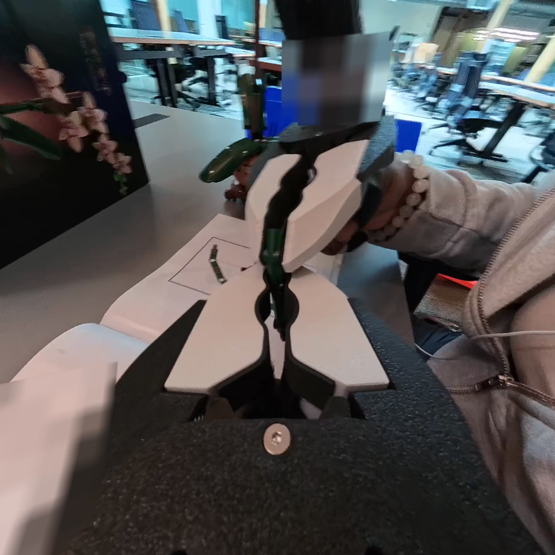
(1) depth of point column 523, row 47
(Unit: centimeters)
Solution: Roughly 446.7 cm.
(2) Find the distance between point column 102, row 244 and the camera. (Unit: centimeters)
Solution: Close to 25.4 cm.
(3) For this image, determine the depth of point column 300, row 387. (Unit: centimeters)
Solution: Somewhere near 7.3 cm.
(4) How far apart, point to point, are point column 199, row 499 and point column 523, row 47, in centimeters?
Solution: I get 786.3 cm.
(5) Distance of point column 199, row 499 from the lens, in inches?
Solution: Around 1.6 in.
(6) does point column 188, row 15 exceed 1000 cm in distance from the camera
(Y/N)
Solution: N.
